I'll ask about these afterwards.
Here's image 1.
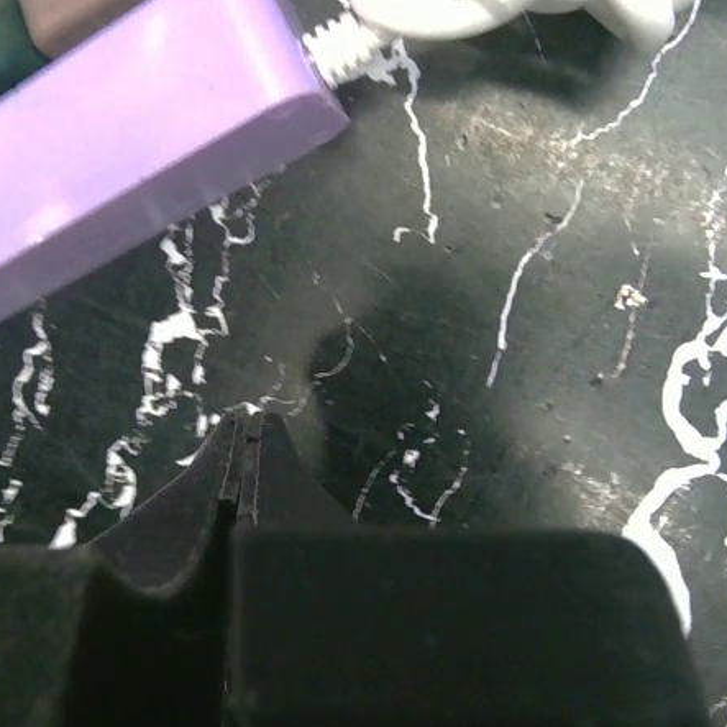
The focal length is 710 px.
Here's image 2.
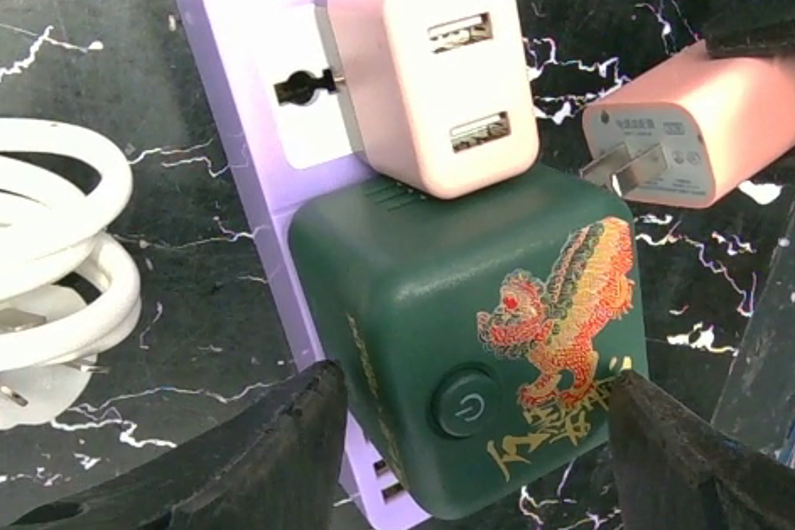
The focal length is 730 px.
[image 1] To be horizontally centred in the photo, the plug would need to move right.
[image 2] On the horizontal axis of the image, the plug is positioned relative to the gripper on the right.
